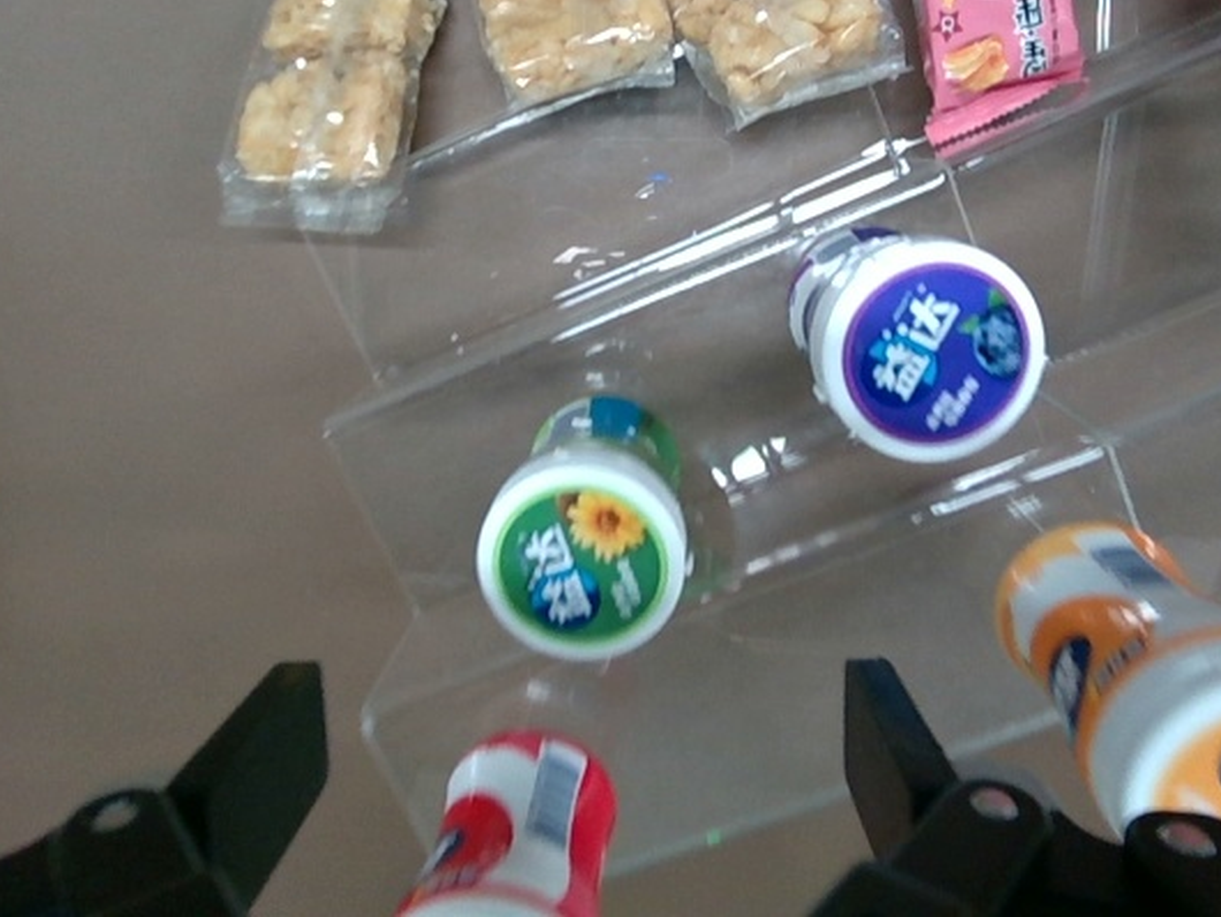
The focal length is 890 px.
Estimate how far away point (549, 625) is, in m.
0.234
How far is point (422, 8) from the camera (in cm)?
35.1
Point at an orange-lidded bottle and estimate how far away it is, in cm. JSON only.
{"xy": [1192, 710], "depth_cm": 16.7}
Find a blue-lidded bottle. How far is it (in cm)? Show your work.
Location: (922, 346)
Edges: (918, 238), (918, 461)
Apparent size = 461 - 238 = 223 px
Actual size ≈ 5.5 cm
Depth = focal length * actual size / apparent size = 890 * 5.5 / 223 = 22.0 cm
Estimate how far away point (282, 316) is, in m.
0.395
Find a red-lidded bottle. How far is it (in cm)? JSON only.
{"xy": [512, 828], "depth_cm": 22.5}
